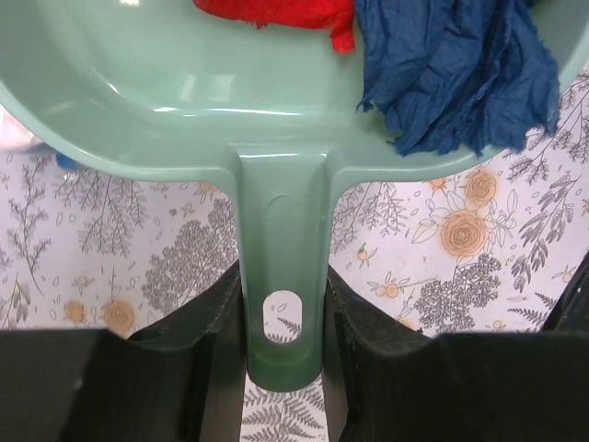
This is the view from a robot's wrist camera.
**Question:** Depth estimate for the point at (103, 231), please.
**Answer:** approx. 0.307 meters

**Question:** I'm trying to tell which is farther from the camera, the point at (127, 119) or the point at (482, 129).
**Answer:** the point at (127, 119)

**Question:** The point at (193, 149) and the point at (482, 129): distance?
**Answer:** approx. 0.074 meters

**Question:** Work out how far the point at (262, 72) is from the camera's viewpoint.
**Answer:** approx. 0.118 meters

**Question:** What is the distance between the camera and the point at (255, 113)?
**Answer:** approx. 0.122 meters

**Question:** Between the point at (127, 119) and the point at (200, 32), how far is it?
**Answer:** approx. 0.036 meters

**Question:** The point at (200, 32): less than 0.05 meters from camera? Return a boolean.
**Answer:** false

